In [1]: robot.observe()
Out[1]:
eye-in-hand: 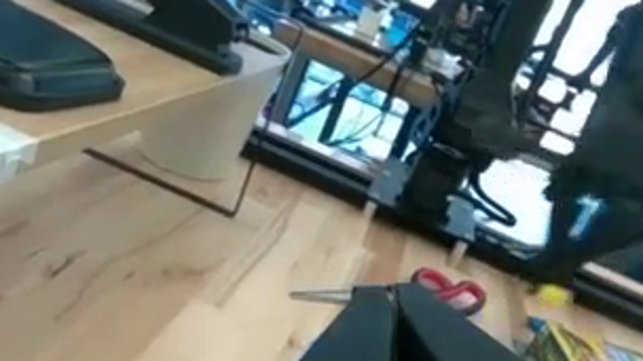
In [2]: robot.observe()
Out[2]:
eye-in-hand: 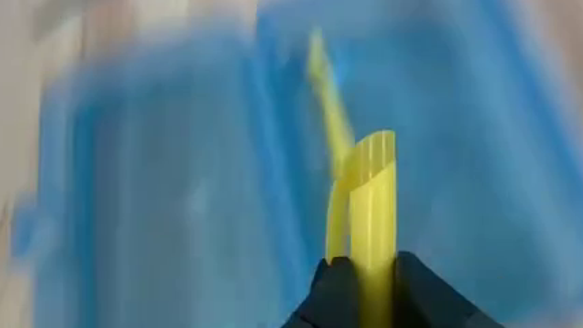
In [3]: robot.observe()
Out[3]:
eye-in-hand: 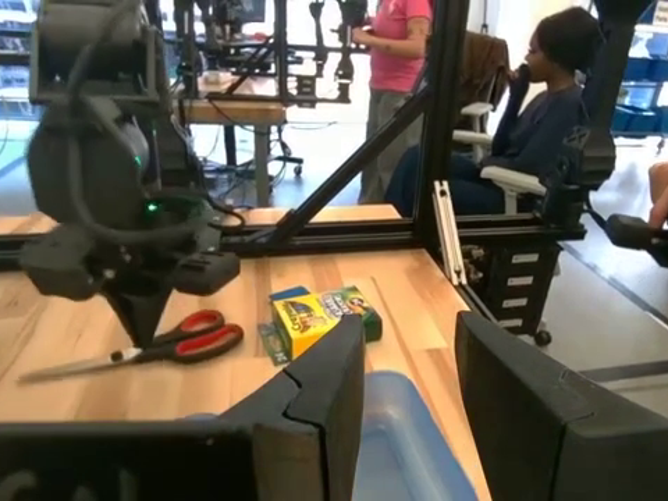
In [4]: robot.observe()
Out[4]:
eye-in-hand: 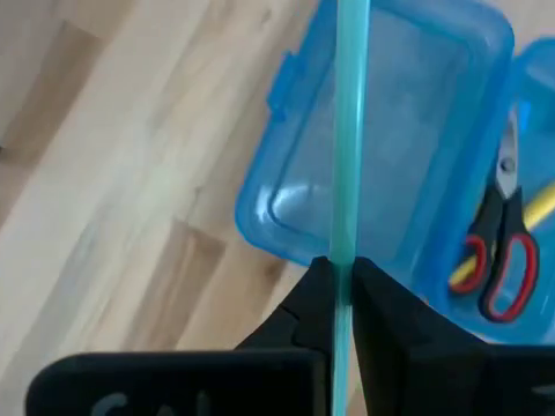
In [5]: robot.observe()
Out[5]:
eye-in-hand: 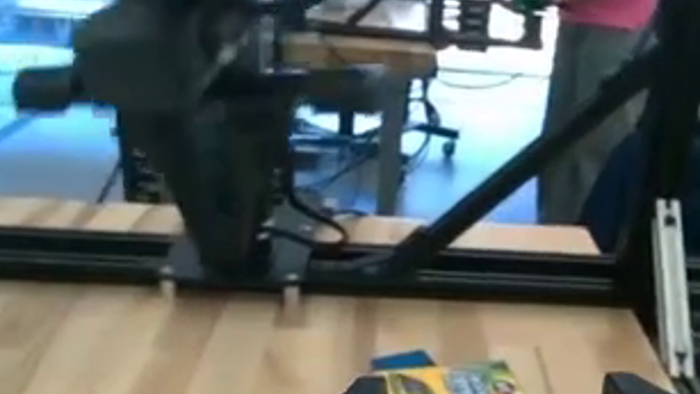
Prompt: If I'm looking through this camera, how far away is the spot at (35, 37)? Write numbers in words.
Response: Four hundred twenty-nine centimetres

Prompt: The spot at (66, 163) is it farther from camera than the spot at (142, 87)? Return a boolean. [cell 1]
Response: True

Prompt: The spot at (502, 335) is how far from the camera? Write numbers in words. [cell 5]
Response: Sixty-one centimetres

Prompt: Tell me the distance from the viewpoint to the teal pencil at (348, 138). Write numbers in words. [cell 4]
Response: Nine centimetres

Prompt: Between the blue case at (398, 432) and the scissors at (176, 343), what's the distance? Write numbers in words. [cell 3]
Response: Twenty-three centimetres

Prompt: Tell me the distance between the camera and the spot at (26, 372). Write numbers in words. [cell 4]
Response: Twenty-five centimetres

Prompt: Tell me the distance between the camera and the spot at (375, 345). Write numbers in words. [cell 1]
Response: Eight centimetres

